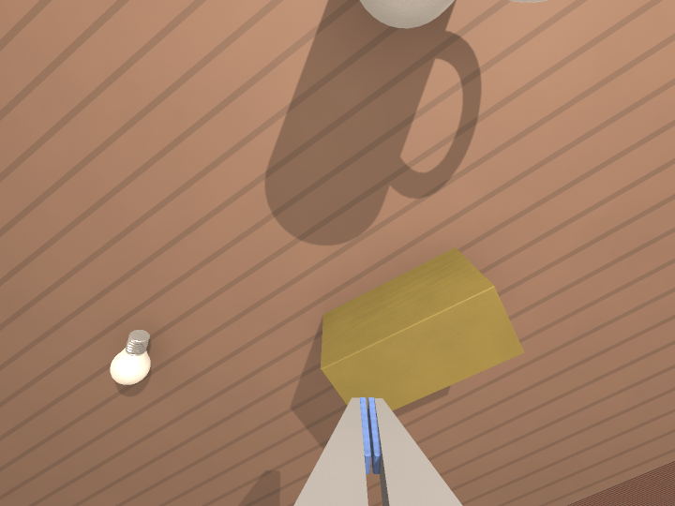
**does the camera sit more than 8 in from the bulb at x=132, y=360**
Yes

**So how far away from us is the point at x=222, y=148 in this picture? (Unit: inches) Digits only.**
8.7

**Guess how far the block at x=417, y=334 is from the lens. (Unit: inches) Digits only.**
7.7

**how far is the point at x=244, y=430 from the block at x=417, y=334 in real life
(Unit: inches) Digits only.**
7.9

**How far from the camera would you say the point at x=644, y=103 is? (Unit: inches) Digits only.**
8.4

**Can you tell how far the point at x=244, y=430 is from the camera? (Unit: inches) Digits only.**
11.9

